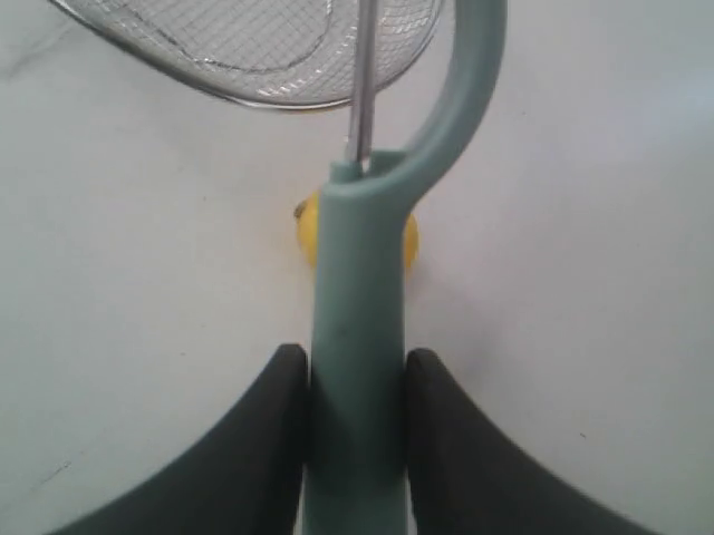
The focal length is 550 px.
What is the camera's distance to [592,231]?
392mm

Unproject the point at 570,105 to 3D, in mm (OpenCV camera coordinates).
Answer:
(158, -102, 406)

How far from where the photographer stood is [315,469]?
2.92 inches

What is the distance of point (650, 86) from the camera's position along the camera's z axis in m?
0.440

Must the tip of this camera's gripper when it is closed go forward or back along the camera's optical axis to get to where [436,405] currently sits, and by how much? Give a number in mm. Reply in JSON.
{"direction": "back", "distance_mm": 32}

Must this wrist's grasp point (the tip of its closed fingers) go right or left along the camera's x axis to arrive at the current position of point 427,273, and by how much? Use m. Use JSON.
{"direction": "right", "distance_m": 0.043}

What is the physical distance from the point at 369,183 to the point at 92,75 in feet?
0.791

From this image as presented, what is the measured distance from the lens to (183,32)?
0.306 metres

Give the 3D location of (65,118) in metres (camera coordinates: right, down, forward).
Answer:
(-0.146, -0.063, 0.279)

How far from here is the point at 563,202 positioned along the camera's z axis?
387mm

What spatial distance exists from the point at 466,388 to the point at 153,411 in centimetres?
17.7

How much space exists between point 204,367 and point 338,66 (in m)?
0.183

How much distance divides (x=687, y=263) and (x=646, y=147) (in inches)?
3.67

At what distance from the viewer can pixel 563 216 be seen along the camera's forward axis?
0.385 meters

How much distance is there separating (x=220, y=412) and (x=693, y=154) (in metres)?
0.408

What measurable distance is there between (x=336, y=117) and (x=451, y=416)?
0.271m

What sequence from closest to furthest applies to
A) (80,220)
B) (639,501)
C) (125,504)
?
(125,504), (80,220), (639,501)

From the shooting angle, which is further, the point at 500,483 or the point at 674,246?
the point at 674,246

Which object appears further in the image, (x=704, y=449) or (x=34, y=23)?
(x=704, y=449)

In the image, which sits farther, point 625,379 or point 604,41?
point 604,41

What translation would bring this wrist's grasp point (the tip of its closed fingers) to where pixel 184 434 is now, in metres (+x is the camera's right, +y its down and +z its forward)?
(-0.085, 0.059, 0.150)

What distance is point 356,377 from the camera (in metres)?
0.101

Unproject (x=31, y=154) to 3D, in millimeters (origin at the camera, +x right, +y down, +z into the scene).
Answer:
(-158, -44, 270)

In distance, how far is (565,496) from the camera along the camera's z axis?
0.212 feet

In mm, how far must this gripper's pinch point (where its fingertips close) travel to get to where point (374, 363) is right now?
19

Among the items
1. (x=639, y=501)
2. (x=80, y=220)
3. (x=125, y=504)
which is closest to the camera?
(x=125, y=504)

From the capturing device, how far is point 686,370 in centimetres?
39.7
